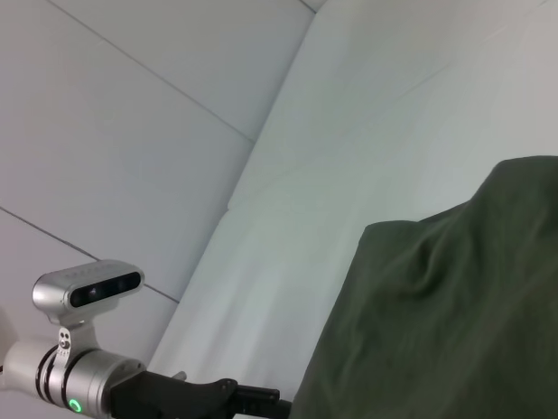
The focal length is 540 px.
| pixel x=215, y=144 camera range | 116.7 centimetres |
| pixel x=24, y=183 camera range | 96.1 centimetres |
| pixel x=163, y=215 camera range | 107.1 centimetres |
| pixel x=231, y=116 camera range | 120.2 centimetres |
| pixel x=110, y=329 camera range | 97.2 centimetres |
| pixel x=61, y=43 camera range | 105.1 centimetres |
